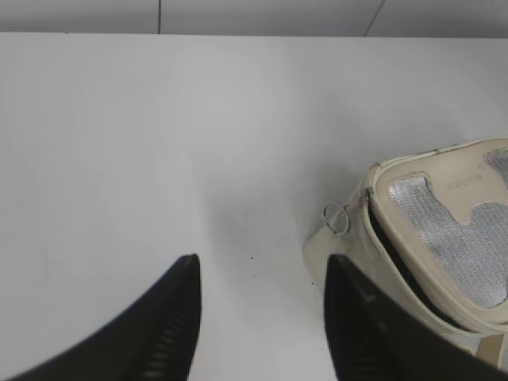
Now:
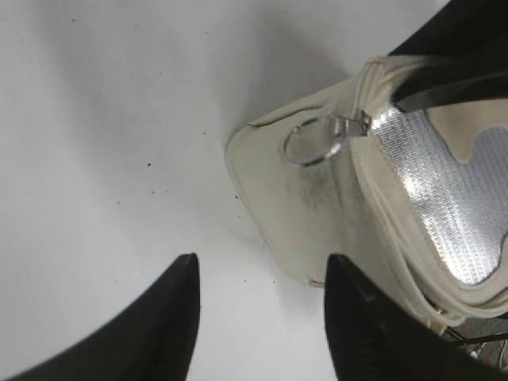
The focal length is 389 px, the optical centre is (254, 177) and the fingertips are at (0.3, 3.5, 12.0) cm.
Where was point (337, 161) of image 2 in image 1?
[357, 224]
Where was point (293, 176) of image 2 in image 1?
[338, 246]
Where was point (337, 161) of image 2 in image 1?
[357, 224]
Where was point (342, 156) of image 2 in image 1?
[359, 220]
